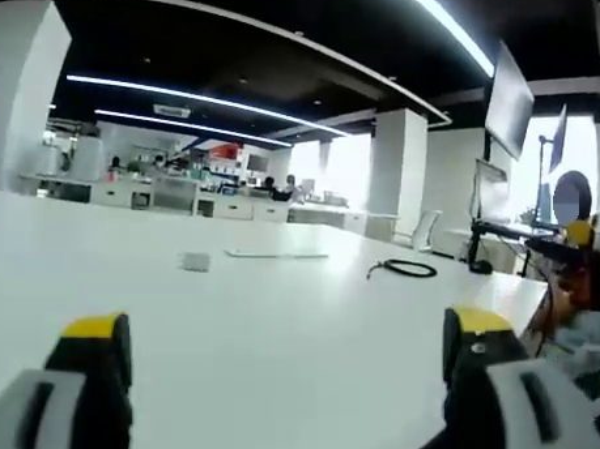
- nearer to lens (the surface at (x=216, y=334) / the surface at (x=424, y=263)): The surface at (x=216, y=334)
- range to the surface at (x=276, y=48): 3.2 m
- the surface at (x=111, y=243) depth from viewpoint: 0.5 m
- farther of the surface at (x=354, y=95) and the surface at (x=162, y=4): The surface at (x=354, y=95)
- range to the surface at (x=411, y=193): 4.7 m
